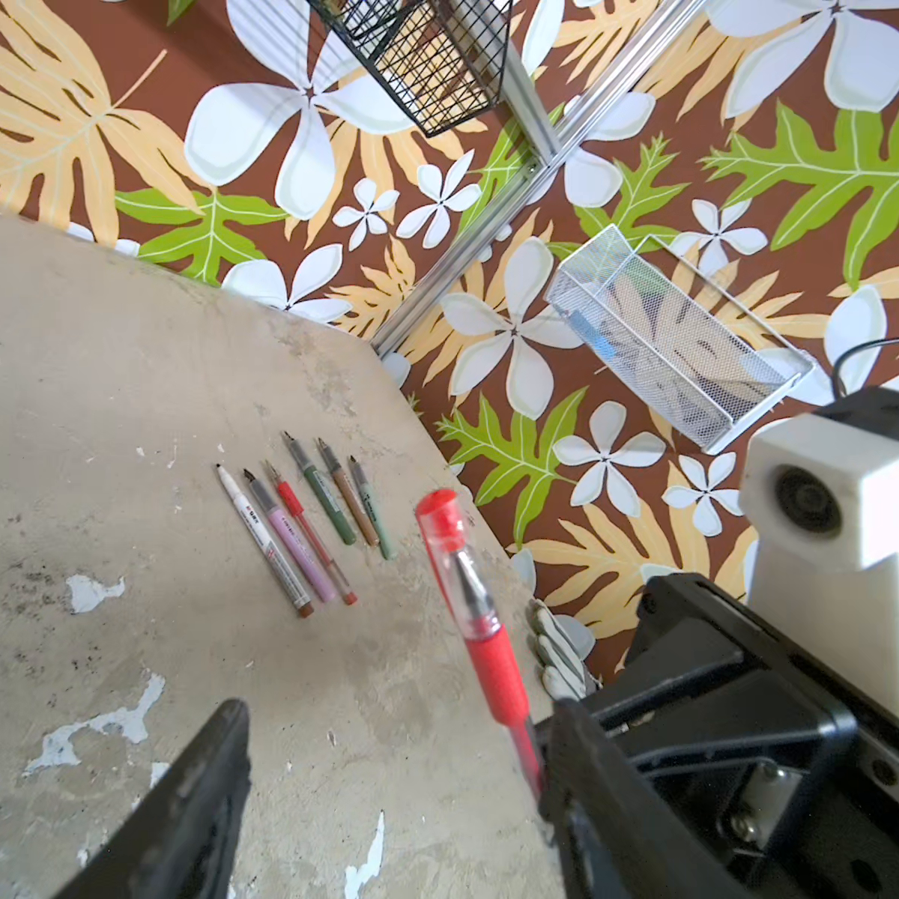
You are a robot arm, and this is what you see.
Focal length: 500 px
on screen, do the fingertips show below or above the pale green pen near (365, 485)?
below
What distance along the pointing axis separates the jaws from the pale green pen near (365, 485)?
396 mm
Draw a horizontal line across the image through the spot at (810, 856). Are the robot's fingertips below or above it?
above
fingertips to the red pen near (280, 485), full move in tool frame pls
102 mm left; 137 mm down; 310 mm forward
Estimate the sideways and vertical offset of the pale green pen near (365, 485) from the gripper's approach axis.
36 mm left; 189 mm down
